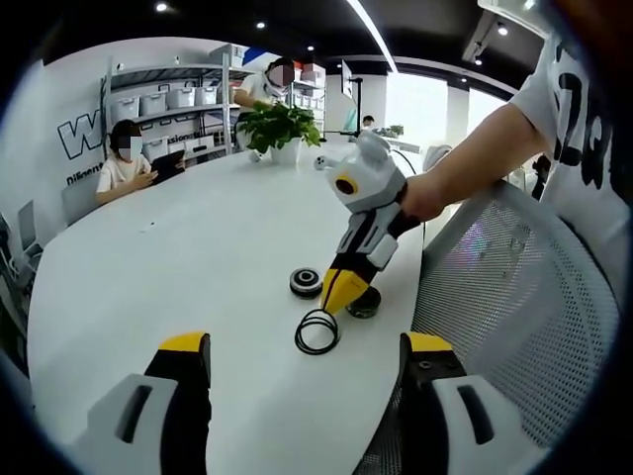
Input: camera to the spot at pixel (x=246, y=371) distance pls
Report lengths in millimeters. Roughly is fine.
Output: 171 mm
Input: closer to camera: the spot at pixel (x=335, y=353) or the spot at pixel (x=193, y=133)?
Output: the spot at pixel (x=335, y=353)
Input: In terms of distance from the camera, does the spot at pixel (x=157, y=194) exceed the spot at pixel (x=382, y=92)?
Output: no
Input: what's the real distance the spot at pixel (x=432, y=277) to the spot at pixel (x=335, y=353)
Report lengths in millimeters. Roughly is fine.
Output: 209 mm
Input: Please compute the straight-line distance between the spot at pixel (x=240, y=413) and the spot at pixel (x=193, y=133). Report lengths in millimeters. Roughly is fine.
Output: 3007 mm
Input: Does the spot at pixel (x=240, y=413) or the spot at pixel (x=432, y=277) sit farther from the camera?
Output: the spot at pixel (x=432, y=277)
